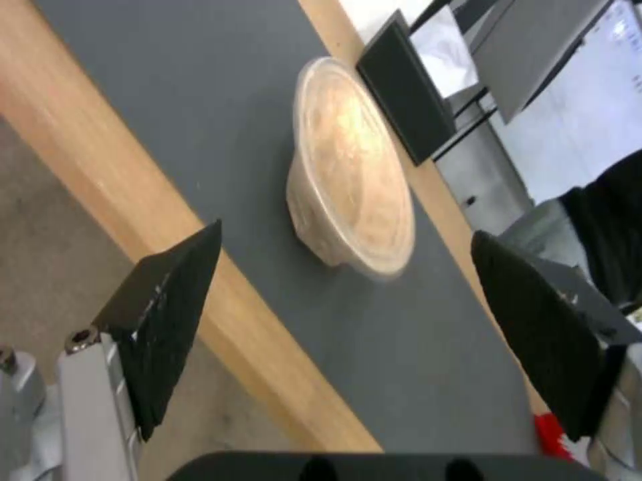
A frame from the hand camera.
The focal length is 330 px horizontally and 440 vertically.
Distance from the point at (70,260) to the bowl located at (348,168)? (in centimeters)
About 84.3 cm apart.

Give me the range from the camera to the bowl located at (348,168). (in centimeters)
35.1 cm, roughly.

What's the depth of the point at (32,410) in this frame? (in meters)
I'd say 0.071 m.

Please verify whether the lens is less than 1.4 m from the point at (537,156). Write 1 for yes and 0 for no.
0

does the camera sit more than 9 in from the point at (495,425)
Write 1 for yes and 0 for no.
1

